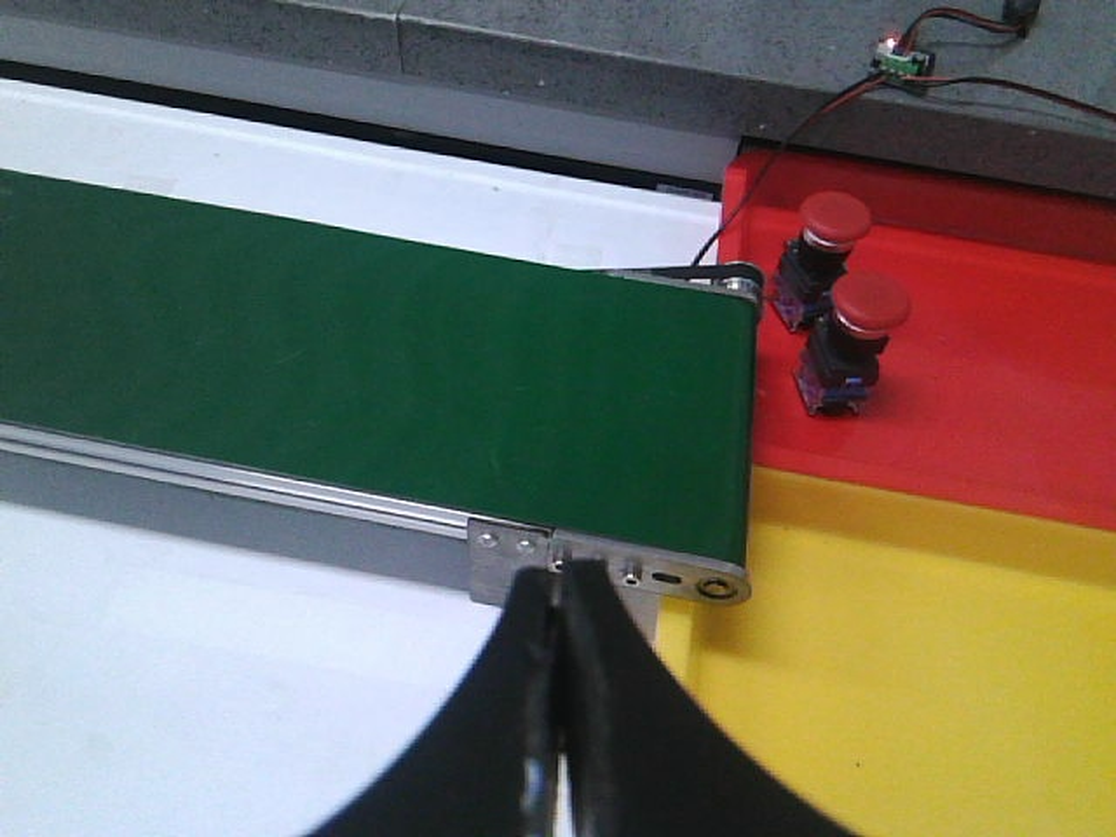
Looking at a transparency of this image from its reverse side, is the red tray at 989,410 to the right or left?
(1) right
(2) left
=> 2
Would lifting the red tray at 989,410 straight up in the picture leave it on the right side of the image?
(1) no
(2) yes
=> 2
